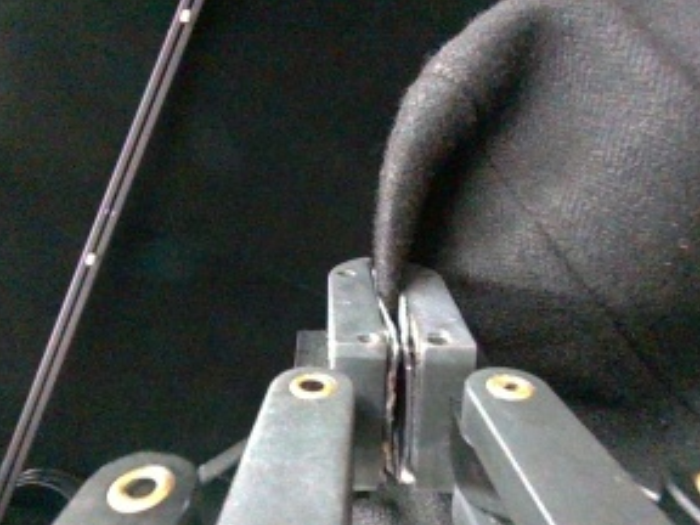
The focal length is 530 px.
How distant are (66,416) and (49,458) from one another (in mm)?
113

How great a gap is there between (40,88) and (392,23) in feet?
2.350

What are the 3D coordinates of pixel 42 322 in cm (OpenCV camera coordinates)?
(-64.3, 12.5, 108.0)

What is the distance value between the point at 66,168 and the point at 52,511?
2.667 feet

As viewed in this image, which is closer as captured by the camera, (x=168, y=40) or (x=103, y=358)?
(x=168, y=40)

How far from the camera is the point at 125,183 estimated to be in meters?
1.037

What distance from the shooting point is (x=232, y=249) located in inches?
45.77

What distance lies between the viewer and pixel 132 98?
1.019 metres

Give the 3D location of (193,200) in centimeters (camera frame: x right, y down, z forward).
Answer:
(-33.2, -13.1, 111.0)

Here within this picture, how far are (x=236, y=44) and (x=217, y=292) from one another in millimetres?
524

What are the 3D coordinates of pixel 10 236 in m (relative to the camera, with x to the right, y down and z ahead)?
(-0.672, -0.050, 1.022)

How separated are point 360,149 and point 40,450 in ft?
3.251

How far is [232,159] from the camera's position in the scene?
1.111 m

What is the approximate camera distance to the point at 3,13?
36.41 inches

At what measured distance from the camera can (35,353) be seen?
109.3 centimetres

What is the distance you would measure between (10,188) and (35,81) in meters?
0.209

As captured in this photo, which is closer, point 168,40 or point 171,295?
point 168,40

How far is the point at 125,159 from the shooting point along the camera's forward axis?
1026 mm

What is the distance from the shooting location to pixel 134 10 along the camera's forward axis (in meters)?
0.985

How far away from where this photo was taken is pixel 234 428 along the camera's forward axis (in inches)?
50.56

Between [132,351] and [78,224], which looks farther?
[132,351]

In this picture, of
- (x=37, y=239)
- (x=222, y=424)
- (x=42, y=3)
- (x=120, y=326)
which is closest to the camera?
(x=42, y=3)

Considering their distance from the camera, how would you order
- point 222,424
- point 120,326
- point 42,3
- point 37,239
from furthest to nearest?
point 222,424 → point 120,326 → point 37,239 → point 42,3
